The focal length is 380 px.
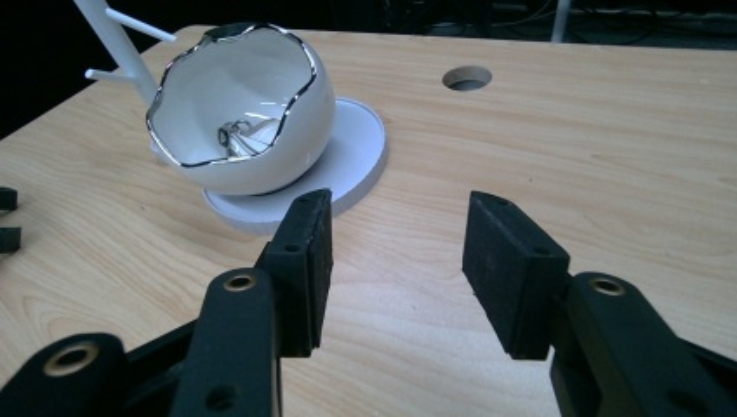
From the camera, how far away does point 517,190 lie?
27.4cm

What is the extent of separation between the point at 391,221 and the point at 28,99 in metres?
0.88

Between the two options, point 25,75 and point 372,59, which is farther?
point 25,75

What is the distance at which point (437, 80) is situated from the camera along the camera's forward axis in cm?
39.3

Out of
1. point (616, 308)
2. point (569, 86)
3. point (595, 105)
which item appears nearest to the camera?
point (616, 308)

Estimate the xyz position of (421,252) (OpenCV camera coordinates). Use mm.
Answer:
(36, 30, 254)

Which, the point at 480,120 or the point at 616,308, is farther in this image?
the point at 480,120

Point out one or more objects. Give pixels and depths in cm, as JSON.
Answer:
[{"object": "egg-shaped bowl", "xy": [247, 108], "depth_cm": 33.0}, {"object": "white stand", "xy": [351, 160], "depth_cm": 30.9}]

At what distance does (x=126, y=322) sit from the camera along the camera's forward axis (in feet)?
0.86

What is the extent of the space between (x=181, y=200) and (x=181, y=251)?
6.3 cm

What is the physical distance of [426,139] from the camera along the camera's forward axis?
33.2 centimetres

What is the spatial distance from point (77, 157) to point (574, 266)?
1.684ft

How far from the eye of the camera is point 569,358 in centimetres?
6.9

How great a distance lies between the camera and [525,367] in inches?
7.65

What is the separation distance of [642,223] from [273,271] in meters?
0.25

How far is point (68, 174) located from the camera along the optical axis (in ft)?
1.35

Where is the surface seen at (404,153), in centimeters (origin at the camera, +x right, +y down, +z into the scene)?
(3.1, -4.7, 32.5)

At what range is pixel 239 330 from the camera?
57 mm
